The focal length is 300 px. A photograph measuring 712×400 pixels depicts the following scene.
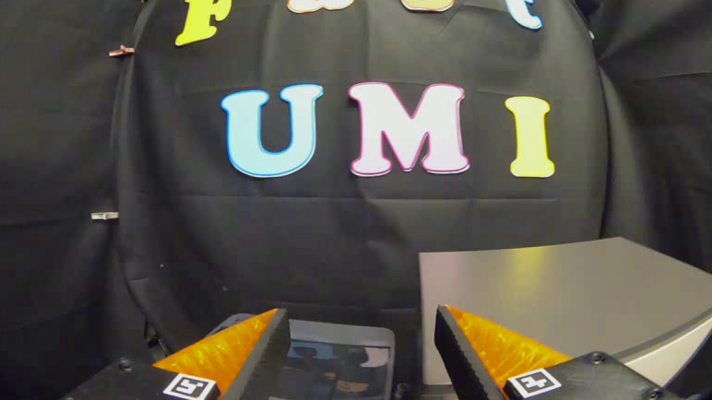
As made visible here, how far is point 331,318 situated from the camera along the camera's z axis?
0.868 m

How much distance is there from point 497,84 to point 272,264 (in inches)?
37.21

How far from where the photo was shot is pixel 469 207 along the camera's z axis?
836mm

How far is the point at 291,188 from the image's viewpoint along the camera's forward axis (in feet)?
2.813

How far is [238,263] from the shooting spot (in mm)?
874

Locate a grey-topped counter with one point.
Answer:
(576, 293)

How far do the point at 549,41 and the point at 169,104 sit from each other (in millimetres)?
1368

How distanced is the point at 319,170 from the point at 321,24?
56.3cm

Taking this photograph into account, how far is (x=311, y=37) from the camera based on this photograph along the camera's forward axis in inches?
32.67

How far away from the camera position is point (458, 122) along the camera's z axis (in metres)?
0.824

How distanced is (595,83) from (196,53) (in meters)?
1.418

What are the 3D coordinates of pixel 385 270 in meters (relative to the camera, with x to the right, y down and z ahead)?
(0.084, 0.235, 0.854)

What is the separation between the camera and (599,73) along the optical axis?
71.6cm

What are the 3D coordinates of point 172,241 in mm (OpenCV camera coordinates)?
(-625, 162, 883)

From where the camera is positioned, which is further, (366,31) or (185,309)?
(185,309)

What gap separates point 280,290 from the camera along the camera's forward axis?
872 millimetres

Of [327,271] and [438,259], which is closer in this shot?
[438,259]

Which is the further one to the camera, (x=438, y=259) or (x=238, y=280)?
(x=238, y=280)
